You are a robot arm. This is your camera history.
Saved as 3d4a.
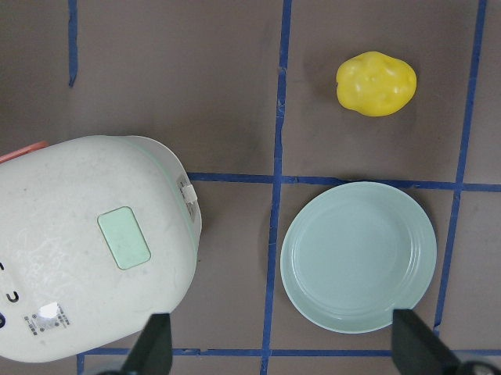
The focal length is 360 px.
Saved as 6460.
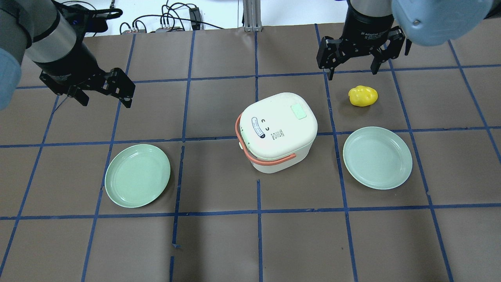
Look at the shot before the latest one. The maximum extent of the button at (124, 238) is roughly five centimetres.
